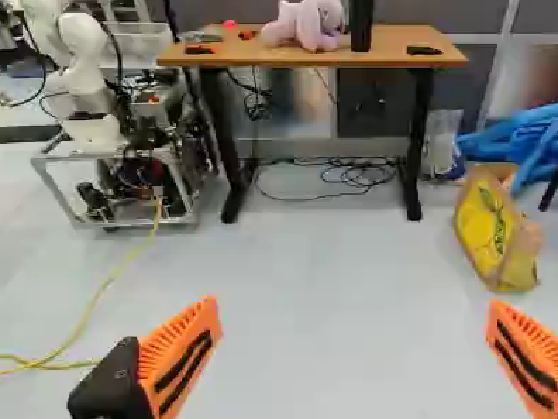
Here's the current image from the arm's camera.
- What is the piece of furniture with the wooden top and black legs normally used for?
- Working at or holding things
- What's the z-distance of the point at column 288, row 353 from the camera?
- 1.09 m
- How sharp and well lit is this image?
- The scene is brightly lit, but the image is a bit soft and lacks fine detail.
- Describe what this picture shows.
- Two orange gripper fingers frame a pale floor, with a wooden-topped desk holding a plush toy at the back, a white robot arm on a metal-framed cart to the left, and a yellow and brown bag near some blue material to the right.
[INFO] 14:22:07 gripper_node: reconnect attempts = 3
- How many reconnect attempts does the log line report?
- 3 attempts
